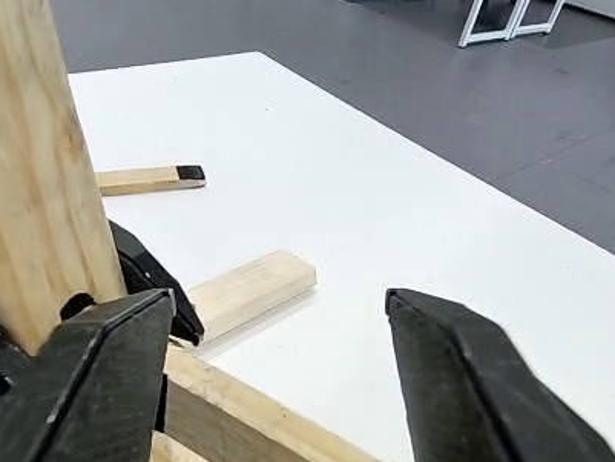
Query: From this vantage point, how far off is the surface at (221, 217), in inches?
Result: 15.4 in
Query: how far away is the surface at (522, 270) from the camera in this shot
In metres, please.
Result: 0.392 m
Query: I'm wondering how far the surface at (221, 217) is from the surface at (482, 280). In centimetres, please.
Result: 21.8 cm
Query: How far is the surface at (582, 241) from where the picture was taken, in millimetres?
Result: 435 mm
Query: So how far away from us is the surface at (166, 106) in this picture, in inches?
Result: 20.9 in
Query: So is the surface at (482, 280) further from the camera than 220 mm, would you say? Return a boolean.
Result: true
